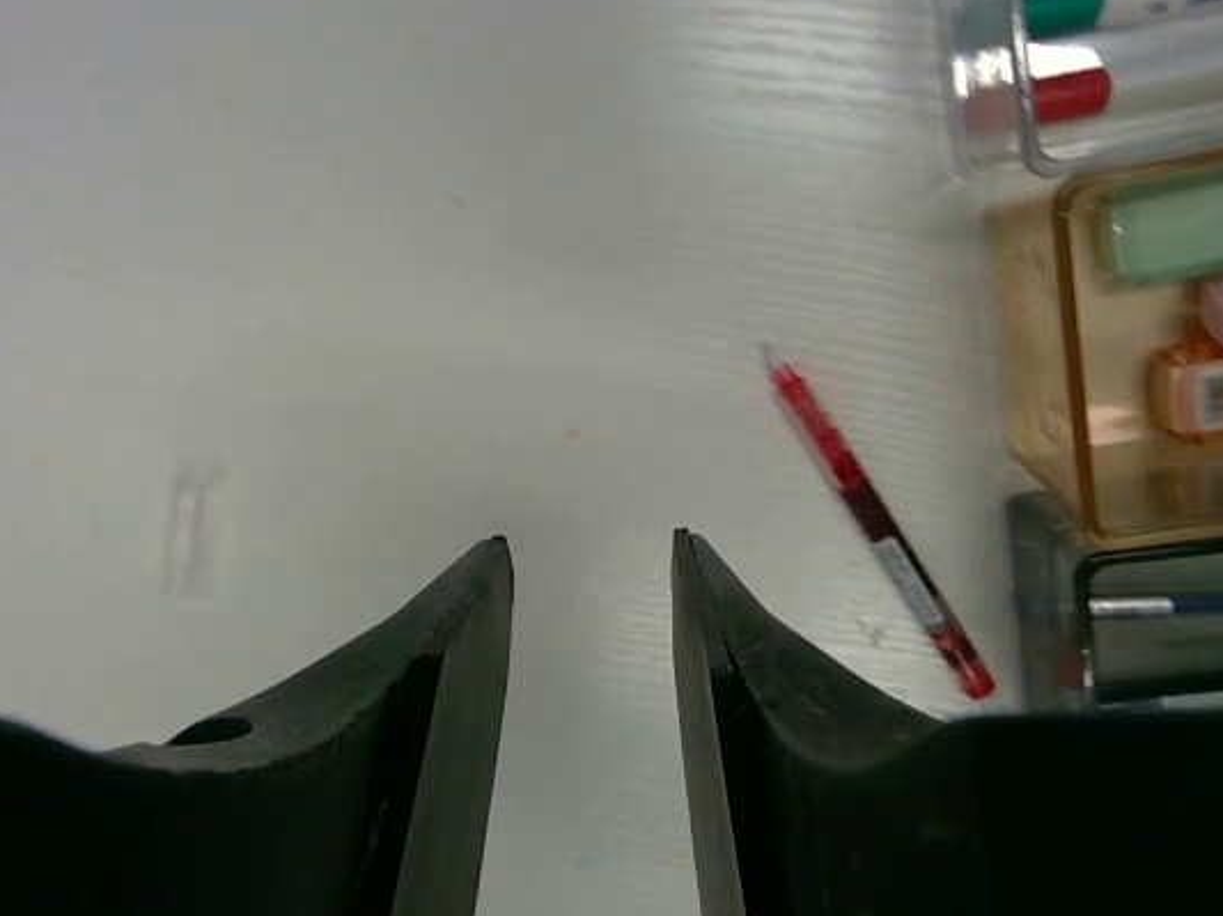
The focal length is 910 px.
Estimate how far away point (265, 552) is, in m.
0.292
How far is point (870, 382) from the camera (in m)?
0.260
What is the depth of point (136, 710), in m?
0.309
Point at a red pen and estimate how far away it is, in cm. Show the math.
Pixel: (896, 554)
Edges: (766, 346), (984, 696)
Span in the image = √((984 - 766)² + (696 - 346)²) = 412 px
True span ≈ 12.6 cm
Depth = focal length · true span / span in the image = 910 · 12.6 / 412 = 27.8 cm
